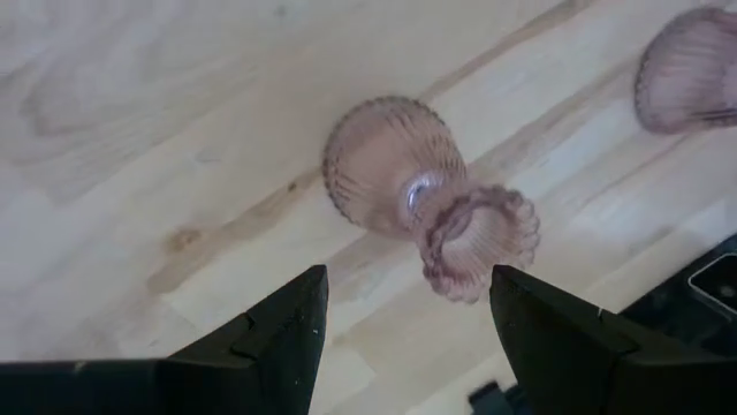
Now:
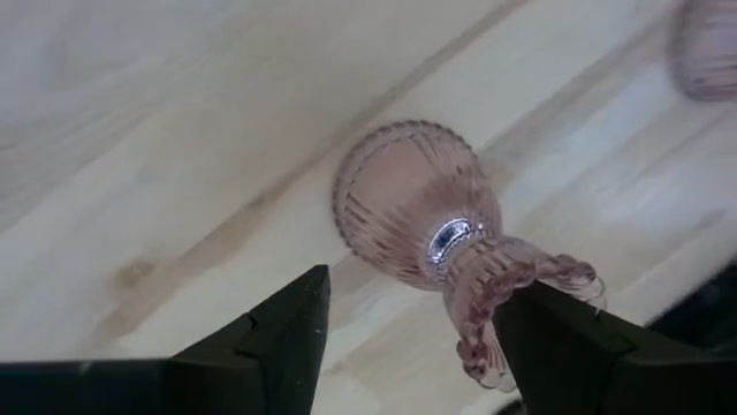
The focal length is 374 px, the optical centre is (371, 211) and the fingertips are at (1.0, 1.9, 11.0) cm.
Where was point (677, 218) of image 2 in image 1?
[634, 230]
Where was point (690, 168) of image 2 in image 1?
[646, 189]
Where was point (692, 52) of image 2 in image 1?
[648, 93]
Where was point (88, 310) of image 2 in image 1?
[139, 268]
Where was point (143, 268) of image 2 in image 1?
[190, 234]
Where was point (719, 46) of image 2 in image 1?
[671, 90]
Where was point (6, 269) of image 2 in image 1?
[75, 227]
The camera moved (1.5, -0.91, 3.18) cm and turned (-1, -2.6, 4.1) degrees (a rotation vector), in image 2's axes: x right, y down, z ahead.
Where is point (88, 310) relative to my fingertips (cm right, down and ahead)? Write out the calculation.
Same point in image 1: (139, 268)
Lens distortion: small
Corrected for the turn = (139, 268) rotated by (1, 2.6, -4.1) degrees = (167, 275)
Parallax in x = 167 − 88 = 79 px
Pixels from centre = 167 − 371 = -204 px
Depth = (focal length × move right − pixels from centre × move ahead) / parallax = (374 × 1.5 − (-204) × 3.18) / 79 = (561 − (-648.72)) / 79 = 1209.72 / 79 = 15.3 cm
Right of the camera ≈ -11.8 cm
Down from the camera ≈ 4.1 cm
From the fingertips = (right, down, depth) − fingertips = (-11.8, 4.1, 15.3) − (1.0, 1.9, 11.0) = (-12.8, 2.2, 4.3) cm
If I closed now, would that point be between the fingertips? no
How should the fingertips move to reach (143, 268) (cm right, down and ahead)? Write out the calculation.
Same point in image 1: (190, 234)
Lens distortion: small
Corrected for the turn = (190, 234) rotated by (1, 2.6, -4.1) degrees = (213, 239)
Parallax in x = 213 − 143 = 70 px
Pixels from centre = 213 − 371 = -158 px
Depth = (focal length × move right − pixels from centre × move ahead) / parallax = (374 × 1.5 − (-158) × 3.18) / 70 = (561 − (-502.44)) / 70 = 1063.44 / 70 = 15.2 cm
Right of the camera = (x − centre x) × depth / focal length = (143 − 371) × 15.2 / 374 = -9.3 cm
Down from the camera = (y − centre y) × depth / focal length = (268 − 211) × 15.2 / 374 = 2.3 cm
From the fingertips = (right, down, depth) − fingertips = (-9.3, 2.3, 15.2) − (1.0, 1.9, 11.0) = (-10.3, 0.4, 4.2) cm
If I closed now, would that point be between the fingertips? no
